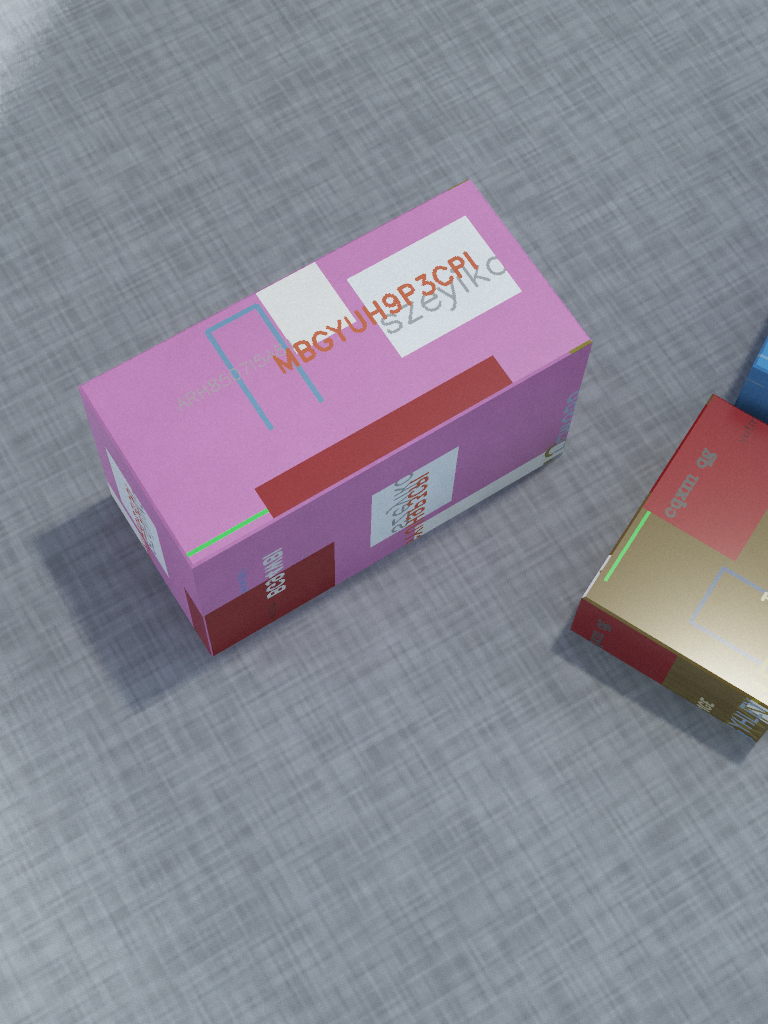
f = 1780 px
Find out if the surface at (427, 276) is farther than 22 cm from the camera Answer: Yes.
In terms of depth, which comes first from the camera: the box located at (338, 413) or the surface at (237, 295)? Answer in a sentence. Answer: Of the two, the box located at (338, 413) and the surface at (237, 295), the one nearest the camera is the box located at (338, 413).
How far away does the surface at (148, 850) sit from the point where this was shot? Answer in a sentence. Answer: The depth of the surface at (148, 850) is 53.8 cm.
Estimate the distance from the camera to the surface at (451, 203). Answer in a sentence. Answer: The photo places the surface at (451, 203) at a depth of 53.3 cm.
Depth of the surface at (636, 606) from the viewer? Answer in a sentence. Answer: The camera is separated from the surface at (636, 606) by 53.7 cm.
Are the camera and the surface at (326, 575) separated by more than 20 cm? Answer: Yes.
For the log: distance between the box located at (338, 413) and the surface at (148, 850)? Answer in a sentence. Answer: From the box located at (338, 413) to the surface at (148, 850) it is 14.6 cm.
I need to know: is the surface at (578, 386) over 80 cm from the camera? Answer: No.
